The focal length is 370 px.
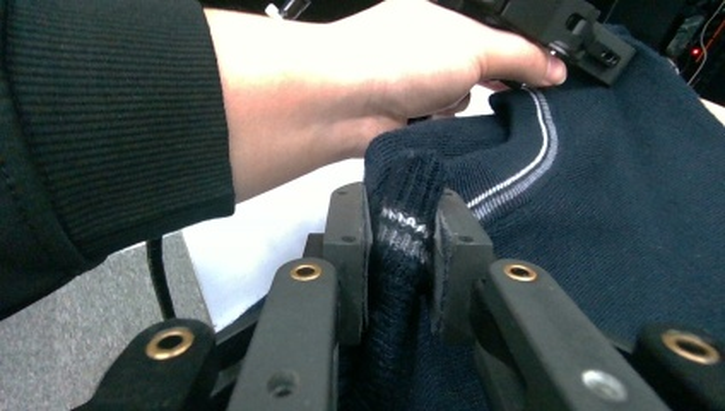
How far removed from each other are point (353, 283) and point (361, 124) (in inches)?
4.03

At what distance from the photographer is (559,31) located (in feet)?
0.619

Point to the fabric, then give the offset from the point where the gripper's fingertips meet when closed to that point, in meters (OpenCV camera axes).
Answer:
(402, 223), offset (0.001, -0.002, -0.023)

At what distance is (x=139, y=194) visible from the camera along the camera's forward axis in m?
0.114

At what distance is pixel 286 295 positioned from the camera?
0.066 metres

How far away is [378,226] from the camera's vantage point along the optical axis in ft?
0.301

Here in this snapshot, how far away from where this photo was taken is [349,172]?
11.26 inches

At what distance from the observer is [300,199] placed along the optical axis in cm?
26.3

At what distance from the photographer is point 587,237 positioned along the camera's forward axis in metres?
0.174

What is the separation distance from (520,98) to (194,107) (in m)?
0.169

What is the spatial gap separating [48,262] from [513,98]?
21.4 centimetres

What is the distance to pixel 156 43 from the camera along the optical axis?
11.0cm

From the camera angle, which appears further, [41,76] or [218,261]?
[218,261]

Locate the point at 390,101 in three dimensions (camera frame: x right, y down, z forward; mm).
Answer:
(13, -46, 165)

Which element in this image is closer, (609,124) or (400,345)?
(400,345)

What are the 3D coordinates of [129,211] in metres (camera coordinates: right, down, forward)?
(-0.072, 0.002, 0.114)

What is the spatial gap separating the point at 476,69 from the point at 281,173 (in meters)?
0.104

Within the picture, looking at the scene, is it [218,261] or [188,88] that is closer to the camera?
[188,88]
